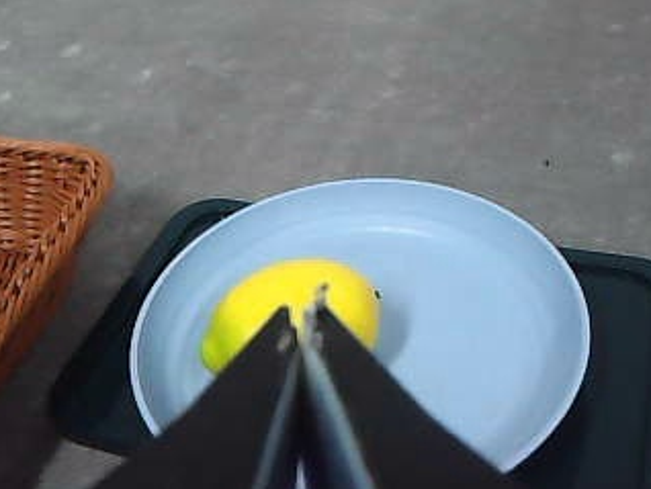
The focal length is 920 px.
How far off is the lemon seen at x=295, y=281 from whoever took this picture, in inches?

~15.5 inches.

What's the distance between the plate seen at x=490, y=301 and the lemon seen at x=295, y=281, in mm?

~101 millimetres.

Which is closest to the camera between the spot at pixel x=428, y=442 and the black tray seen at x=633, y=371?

The spot at pixel x=428, y=442.

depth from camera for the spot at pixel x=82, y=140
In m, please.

~0.608 metres.

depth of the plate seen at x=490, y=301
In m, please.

~0.440 metres.

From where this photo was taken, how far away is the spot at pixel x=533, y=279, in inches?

~17.1 inches.

